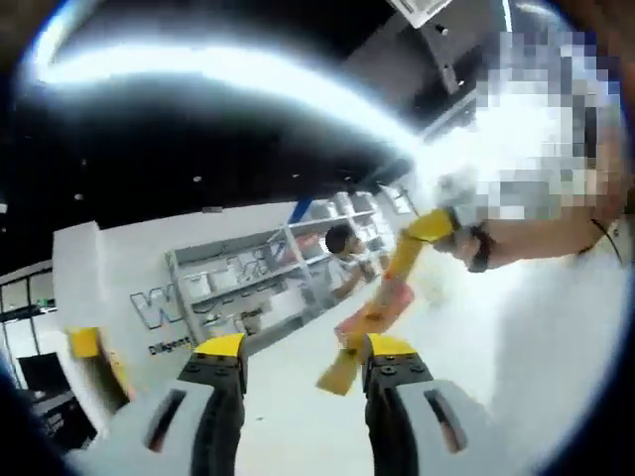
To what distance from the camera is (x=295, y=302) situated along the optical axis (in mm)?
2513

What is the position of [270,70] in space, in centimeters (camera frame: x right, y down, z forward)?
(-36.7, -146.3, 133.3)

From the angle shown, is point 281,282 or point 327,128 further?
point 281,282

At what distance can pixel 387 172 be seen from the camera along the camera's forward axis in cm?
474.6

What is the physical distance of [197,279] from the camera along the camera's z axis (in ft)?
6.19

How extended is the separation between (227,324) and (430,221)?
2117mm

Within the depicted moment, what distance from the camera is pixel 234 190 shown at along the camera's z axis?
290.7cm

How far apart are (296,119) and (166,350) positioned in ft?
10.45

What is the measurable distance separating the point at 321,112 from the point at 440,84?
7.427 feet

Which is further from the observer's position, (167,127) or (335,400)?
(167,127)

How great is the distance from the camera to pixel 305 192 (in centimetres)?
399.6

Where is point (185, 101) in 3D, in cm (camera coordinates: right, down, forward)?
(-115.6, -126.0, 131.1)

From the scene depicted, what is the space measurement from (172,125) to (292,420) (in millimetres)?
2278

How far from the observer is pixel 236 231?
121.41 inches

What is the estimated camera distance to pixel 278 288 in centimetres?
307.7

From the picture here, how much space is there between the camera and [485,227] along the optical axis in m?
0.20

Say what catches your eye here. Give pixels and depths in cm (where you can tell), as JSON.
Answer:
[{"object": "dark wristband", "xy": [483, 248], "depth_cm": 20.1}, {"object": "long red-and-yellow coffee pouch", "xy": [372, 317]}]
